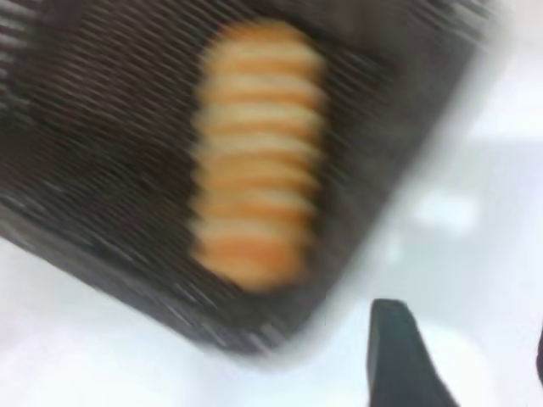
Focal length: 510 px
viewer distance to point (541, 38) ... 29.1 centimetres
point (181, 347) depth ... 35.1 centimetres
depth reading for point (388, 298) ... 31.8 centimetres
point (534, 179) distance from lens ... 29.6 centimetres
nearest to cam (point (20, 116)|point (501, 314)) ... Point (501, 314)
